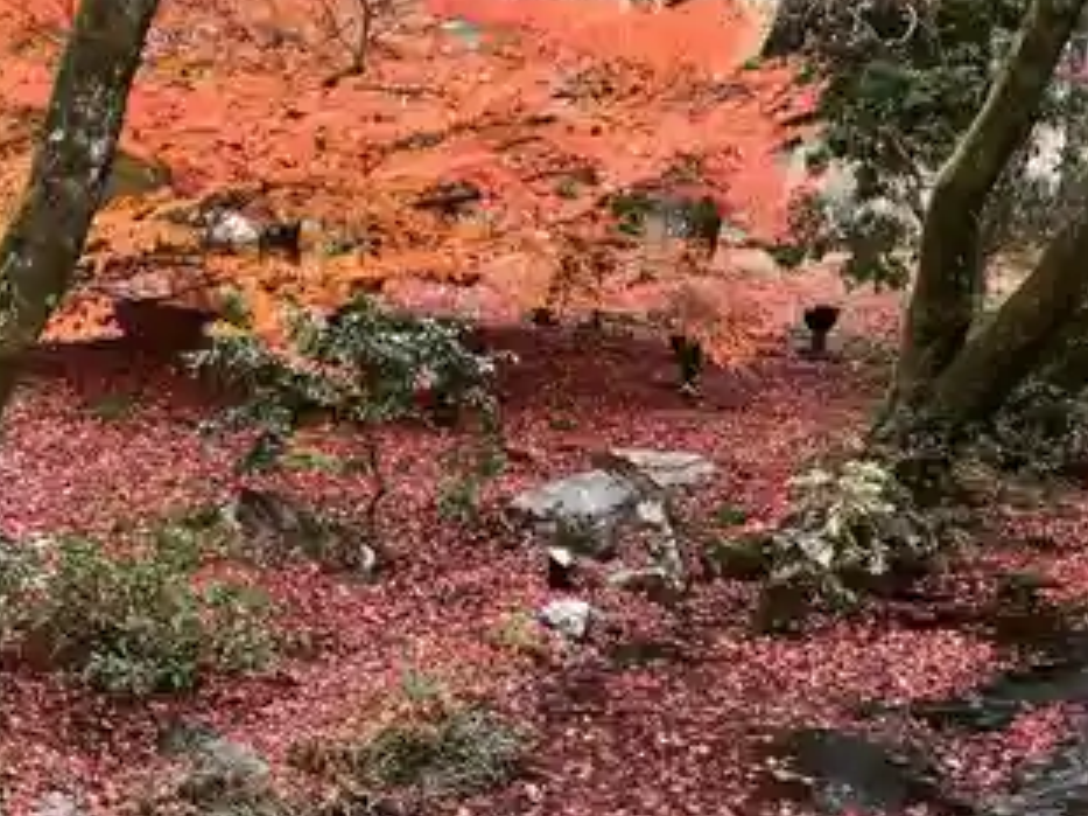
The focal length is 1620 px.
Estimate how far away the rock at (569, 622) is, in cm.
956.2
